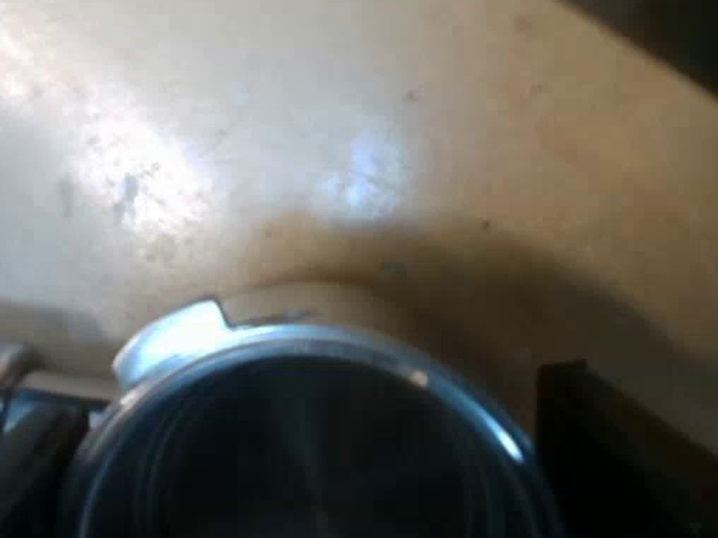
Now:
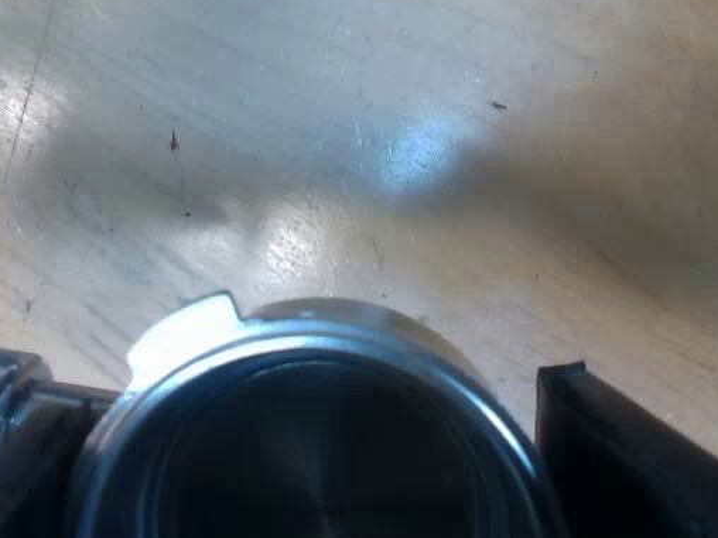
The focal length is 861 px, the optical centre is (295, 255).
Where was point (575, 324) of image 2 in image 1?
out of view
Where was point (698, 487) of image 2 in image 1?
on the gripper
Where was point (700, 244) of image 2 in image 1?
out of view
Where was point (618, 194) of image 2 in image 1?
out of view
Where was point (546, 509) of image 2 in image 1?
on the gripper
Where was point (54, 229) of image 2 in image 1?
out of view
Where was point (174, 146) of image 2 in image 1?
out of view
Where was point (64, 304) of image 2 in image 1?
out of view
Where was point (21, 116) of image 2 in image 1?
out of view
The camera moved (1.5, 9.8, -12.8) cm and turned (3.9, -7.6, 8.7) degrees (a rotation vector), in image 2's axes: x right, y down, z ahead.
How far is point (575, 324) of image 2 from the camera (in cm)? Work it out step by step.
Same point in image 1: out of view, so can't triangulate
Depth by eye ≈ 25.9 cm
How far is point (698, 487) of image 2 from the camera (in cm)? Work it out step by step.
Same point in image 1: it moves with the camera, so can't triangulate
Depth by eye ≈ 8.0 cm
